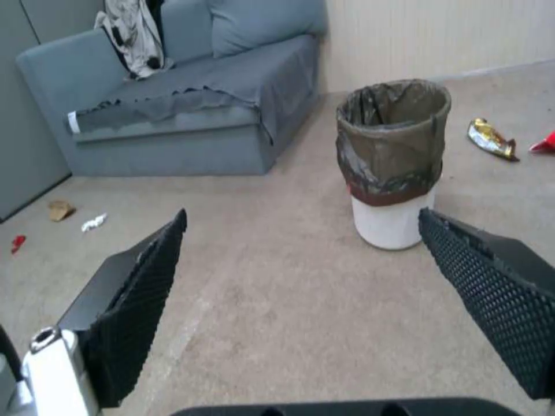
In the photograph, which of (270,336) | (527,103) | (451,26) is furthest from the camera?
(451,26)

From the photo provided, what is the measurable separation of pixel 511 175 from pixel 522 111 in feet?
1.397

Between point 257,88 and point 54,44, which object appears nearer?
point 257,88

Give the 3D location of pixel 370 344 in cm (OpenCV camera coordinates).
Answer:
(18.5, 19.4, 55.2)

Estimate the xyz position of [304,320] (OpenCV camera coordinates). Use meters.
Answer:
(0.064, 0.182, 0.630)

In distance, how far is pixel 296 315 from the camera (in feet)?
2.119

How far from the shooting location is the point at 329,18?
159.9 cm

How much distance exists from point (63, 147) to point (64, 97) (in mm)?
222

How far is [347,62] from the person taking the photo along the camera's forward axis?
168.2 cm

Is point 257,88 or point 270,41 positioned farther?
point 270,41

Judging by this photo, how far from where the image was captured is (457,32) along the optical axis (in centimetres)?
144.3

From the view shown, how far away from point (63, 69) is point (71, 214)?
0.749 meters

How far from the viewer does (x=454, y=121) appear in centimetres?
113.4

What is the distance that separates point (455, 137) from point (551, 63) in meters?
0.788

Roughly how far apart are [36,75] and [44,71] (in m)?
0.046

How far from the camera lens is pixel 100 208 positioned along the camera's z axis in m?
1.352

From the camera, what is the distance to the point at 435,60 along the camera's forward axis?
1.532 metres

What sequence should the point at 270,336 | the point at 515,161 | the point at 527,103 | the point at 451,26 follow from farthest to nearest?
the point at 451,26 → the point at 527,103 → the point at 515,161 → the point at 270,336

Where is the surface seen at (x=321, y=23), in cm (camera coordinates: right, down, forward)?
(25.8, -79.4, 159.0)

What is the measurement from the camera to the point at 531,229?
65.4 centimetres

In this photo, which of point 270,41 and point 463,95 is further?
point 270,41

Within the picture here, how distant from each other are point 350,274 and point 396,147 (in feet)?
0.819

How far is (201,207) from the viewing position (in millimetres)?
1123
